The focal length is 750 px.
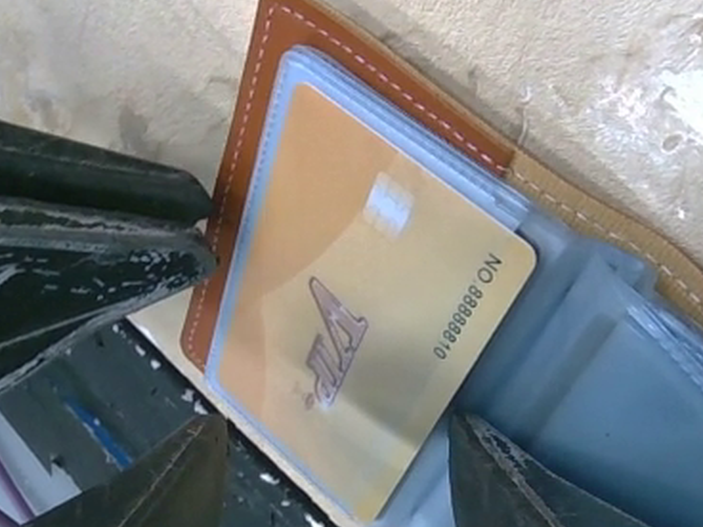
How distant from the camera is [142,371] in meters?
0.252

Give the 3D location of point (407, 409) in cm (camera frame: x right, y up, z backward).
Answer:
(1.1, -2.9, -14.5)

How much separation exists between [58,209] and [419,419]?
78 millimetres

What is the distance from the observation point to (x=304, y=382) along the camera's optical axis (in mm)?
166

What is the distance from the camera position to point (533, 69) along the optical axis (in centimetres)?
12.2

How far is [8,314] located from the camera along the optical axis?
14.9cm

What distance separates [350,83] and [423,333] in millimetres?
46

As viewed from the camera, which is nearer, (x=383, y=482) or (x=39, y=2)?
(x=383, y=482)

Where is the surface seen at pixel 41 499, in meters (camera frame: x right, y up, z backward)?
(-0.159, -0.121, -0.372)

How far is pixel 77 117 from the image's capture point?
0.235 meters

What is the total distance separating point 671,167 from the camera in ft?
0.364

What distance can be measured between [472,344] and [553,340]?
1.4cm

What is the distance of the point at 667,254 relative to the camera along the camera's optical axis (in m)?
0.114

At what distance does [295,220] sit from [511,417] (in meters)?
0.056

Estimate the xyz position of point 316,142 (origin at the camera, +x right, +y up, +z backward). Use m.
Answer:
(-0.007, 0.022, -0.140)

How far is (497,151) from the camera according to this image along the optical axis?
0.407 feet

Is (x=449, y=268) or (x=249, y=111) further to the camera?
(x=249, y=111)

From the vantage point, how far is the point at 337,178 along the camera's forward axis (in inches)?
5.49

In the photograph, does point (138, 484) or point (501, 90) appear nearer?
point (138, 484)

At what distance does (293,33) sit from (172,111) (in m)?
0.065

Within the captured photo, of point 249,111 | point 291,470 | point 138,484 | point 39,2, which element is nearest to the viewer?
point 138,484

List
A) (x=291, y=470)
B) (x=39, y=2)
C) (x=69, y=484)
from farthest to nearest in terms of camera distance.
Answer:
1. (x=69, y=484)
2. (x=39, y=2)
3. (x=291, y=470)

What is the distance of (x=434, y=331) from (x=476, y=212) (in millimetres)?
25
